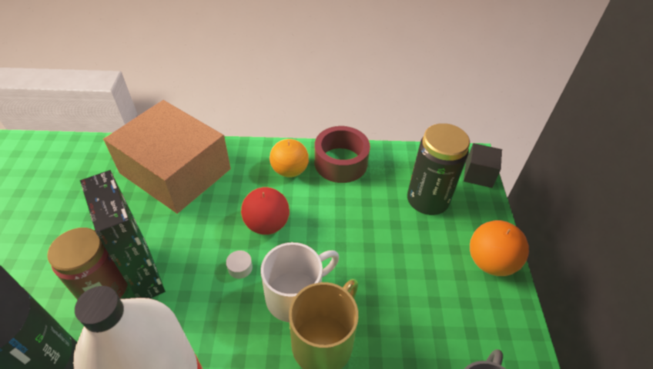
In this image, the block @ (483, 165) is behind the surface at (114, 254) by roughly 8.9 in.
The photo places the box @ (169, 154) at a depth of 29.3 in.
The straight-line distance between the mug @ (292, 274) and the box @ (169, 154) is 10.9 in.
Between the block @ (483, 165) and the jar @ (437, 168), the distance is 5.7 in.
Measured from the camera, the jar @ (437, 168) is 27.4 in away.
